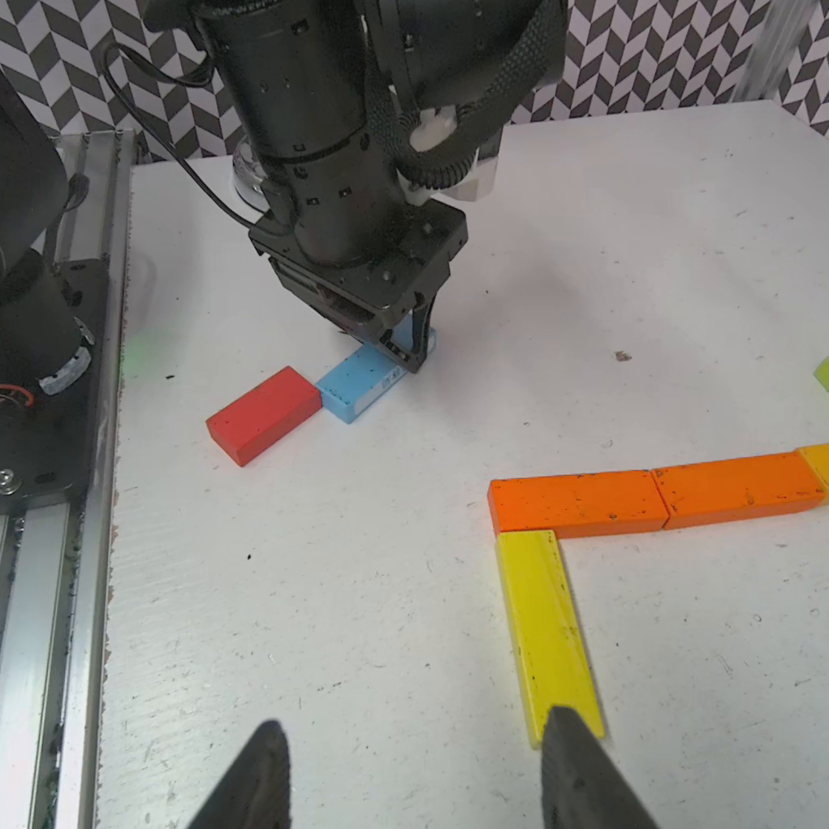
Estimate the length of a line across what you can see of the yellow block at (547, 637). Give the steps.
Actual span ≈ 3.1 cm
Opposite edges: (512, 644), (581, 632)
Span in pixels = sqrt((581 - 512)^2 + (644 - 632)^2) = 70 px
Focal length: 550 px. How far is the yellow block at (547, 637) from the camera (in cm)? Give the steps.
Distance from the camera = focal length * actual span / span in pixels = 550 * 3.1 / 70 = 24.4 cm
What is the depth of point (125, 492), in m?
0.296
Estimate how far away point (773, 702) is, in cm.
23.7
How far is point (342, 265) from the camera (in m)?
0.264
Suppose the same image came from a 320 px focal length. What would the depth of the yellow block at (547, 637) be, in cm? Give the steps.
Distance from the camera = focal length * actual span / span in pixels = 320 * 3.1 / 70 = 14.2 cm
